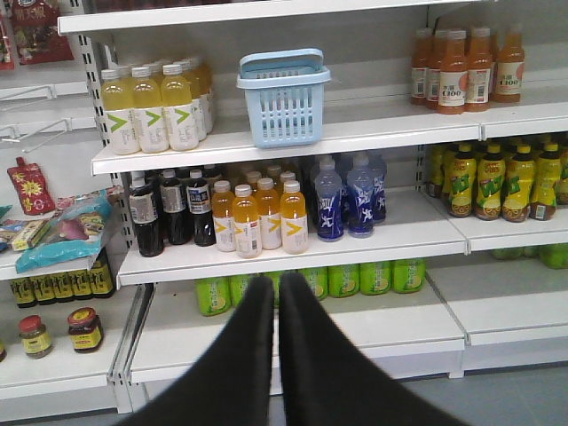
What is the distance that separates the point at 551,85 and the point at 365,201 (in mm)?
716

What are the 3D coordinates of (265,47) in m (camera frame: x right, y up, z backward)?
(-0.026, 0.425, -1.250)

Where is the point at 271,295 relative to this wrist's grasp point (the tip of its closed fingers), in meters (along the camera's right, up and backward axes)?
(-0.001, 0.007, 0.017)

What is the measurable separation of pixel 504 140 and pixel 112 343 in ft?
3.937

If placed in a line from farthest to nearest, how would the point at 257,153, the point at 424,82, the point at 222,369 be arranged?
the point at 424,82 → the point at 257,153 → the point at 222,369

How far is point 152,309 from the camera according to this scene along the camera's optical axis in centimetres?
136.3

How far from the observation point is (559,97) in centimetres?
119.0

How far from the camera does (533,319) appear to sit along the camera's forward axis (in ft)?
3.942

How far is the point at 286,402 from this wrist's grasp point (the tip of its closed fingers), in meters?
0.025

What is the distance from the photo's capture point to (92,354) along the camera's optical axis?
1.198 m

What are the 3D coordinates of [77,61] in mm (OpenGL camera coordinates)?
(-542, 370, -1207)

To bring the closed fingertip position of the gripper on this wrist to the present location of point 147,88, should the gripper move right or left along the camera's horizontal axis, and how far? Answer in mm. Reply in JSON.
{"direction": "left", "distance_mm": 273}

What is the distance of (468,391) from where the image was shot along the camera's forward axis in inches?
47.01

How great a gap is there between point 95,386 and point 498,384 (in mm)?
1078

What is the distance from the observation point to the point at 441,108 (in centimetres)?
111.9

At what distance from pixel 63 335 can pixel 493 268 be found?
4.394 ft

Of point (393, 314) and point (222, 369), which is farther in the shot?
point (393, 314)

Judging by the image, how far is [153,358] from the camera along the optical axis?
1.177 metres

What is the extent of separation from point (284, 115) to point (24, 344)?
0.924 metres

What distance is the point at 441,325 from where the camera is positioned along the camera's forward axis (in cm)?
122.0

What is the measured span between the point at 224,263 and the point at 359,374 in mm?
1057

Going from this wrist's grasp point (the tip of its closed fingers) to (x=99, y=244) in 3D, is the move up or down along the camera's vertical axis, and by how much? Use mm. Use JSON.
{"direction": "down", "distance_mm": 89}

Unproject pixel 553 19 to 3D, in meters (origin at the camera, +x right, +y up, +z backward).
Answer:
(0.804, 0.511, -1.266)

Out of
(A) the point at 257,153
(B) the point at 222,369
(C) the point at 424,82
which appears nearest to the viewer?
(B) the point at 222,369

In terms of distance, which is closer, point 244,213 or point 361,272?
point 244,213

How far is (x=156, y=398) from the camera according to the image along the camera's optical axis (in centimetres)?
6.3

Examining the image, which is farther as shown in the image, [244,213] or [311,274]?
[311,274]
